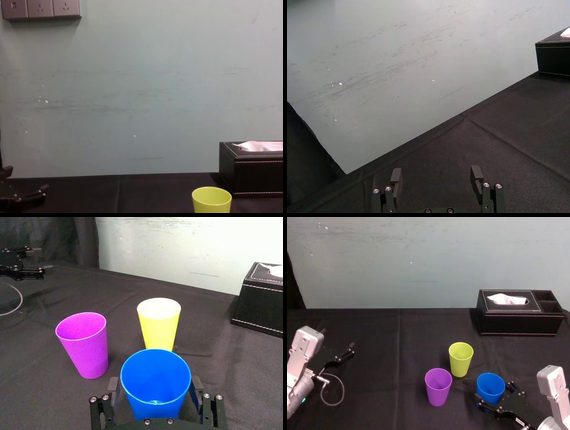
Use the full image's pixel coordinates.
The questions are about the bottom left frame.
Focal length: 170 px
Is the purple cup seen at (84, 343)'s width under 88 millimeters? Return JSON.

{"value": true}

What is the distance between the lime-yellow cup seen at (158, 324) and the blue cup seen at (155, 368), measured point to point, in mm? No need to be exact. Return JSON.

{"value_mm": 69}

Is the blue cup seen at (155, 368) or the lime-yellow cup seen at (158, 324) the nearer one? Return JSON.

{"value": "blue cup"}

how long is the thing, the purple cup seen at (84, 343)
Answer in mm. No need to be exact. Return JSON.

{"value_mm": 92}

depth from camera for the purple cup seen at (84, 343)
Answer in mm. No need to be exact. Return JSON.

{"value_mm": 205}

